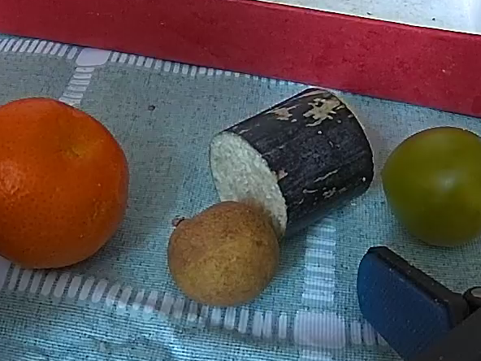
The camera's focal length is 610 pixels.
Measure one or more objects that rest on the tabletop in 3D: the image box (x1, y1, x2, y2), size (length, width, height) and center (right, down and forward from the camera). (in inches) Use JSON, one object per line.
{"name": "brown longan fruit", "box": [167, 202, 280, 307], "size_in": [0.9, 0.8, 0.9], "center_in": [-0.2, 0.9, 5.7]}

